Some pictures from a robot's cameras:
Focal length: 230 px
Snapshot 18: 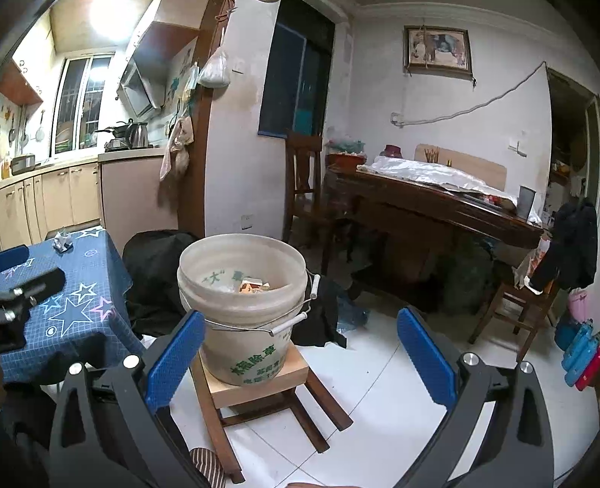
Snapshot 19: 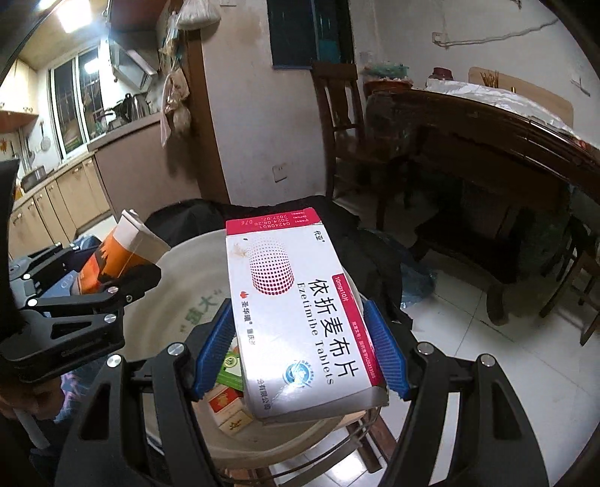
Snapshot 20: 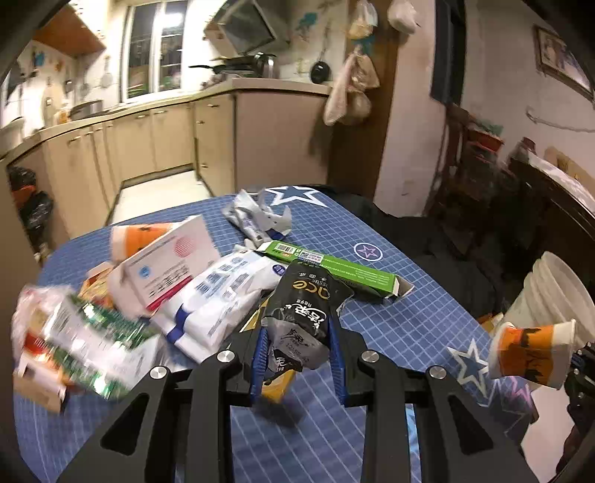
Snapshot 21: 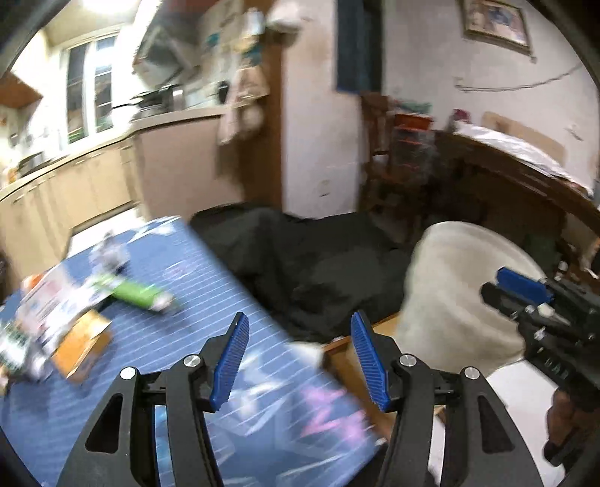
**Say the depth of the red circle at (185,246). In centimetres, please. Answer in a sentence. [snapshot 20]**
The scene depth at the red circle at (185,246) is 21.5 cm.

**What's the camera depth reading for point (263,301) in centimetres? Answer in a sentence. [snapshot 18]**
Looking through the camera, point (263,301) is about 33.3 cm away.

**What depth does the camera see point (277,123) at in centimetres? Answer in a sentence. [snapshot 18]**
The distance between the lens and point (277,123) is 146.8 cm.

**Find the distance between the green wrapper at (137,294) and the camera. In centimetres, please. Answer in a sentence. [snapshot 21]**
In camera coordinates, the green wrapper at (137,294) has a depth of 22.6 cm.

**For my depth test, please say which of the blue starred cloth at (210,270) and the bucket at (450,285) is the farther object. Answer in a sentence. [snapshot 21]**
Of the blue starred cloth at (210,270) and the bucket at (450,285), the one farther from the camera is the blue starred cloth.

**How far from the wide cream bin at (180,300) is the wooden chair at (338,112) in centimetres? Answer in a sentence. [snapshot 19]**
Measured in 3D, the distance from the wooden chair at (338,112) to the wide cream bin at (180,300) is 133.8 cm.

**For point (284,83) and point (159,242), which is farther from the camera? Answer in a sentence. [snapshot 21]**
Of point (284,83) and point (159,242), the one sitting further away is point (284,83).

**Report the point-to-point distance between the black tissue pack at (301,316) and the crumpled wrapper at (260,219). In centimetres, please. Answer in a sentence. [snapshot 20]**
The segment joining the black tissue pack at (301,316) and the crumpled wrapper at (260,219) has a length of 21.3 cm.

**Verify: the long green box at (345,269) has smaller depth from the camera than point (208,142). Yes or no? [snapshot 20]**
Yes.

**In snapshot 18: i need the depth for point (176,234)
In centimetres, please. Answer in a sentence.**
The camera is separated from point (176,234) by 103.9 cm.

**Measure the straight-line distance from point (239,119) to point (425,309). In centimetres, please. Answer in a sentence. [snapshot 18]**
Measured in 3D, the distance from point (239,119) to point (425,309) is 143.8 cm.

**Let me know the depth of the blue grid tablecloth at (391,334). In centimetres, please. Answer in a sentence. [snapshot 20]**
The distance from the camera to the blue grid tablecloth at (391,334) is 20.3 cm.

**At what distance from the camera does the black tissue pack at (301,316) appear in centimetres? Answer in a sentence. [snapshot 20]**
The black tissue pack at (301,316) sits 10.1 cm from the camera.

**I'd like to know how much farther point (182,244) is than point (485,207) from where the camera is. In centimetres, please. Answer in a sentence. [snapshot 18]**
The camera's distance to point (182,244) is greater than its distance to point (485,207) by 47.9 cm.

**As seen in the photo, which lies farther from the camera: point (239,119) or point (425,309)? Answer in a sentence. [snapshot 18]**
Of point (239,119) and point (425,309), the more distant from the viewpoint is point (239,119).

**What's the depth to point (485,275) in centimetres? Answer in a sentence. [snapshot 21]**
Point (485,275) has a depth from the camera of 34.3 cm.

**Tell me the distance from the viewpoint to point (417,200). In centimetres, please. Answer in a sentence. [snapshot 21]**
From where the picture was taken, point (417,200) is about 120.5 cm away.

